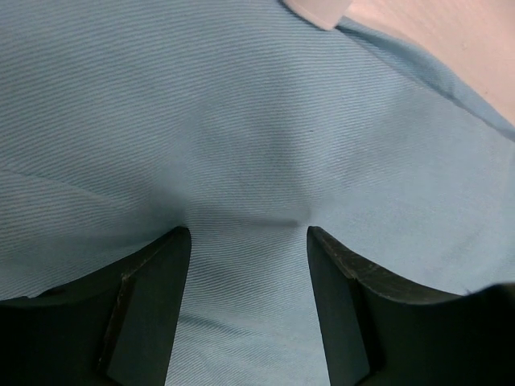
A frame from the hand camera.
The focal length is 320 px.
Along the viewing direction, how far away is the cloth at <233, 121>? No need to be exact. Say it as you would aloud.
Thirteen centimetres.
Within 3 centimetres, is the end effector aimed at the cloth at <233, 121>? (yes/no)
No.
